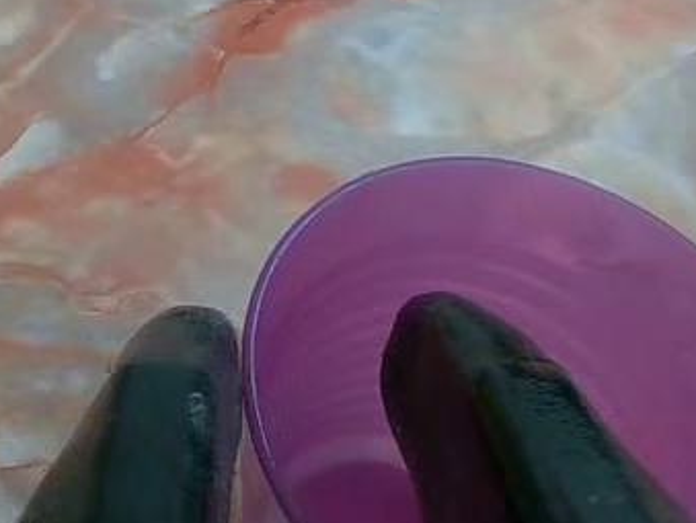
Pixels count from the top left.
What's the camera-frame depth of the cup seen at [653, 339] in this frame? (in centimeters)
Approximately 13.9 centimeters.
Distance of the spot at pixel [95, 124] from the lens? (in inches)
9.0 inches, roughly.
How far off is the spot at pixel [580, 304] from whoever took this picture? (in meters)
Looks like 0.141 meters.
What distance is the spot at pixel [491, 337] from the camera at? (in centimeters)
Depth: 8.6 centimeters.
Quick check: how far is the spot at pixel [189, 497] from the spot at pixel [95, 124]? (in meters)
Approximately 0.186 meters.
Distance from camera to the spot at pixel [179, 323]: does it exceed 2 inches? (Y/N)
Y
